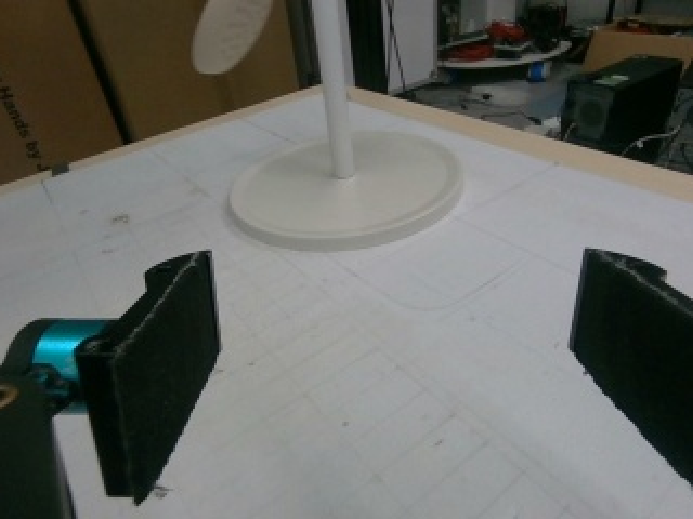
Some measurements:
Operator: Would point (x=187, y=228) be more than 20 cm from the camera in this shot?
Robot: yep
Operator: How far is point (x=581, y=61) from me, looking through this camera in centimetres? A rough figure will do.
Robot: Estimated at 288 cm.
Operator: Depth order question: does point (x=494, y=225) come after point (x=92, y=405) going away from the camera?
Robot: yep
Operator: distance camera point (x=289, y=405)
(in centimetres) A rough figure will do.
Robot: I'd estimate 24 cm.
